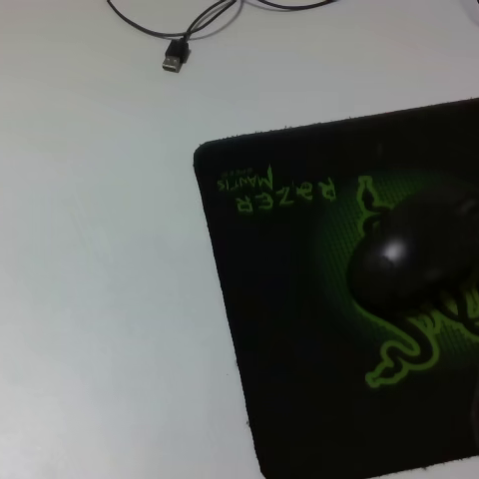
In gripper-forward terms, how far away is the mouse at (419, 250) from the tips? 22.4 centimetres
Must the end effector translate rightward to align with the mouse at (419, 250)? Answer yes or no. Yes
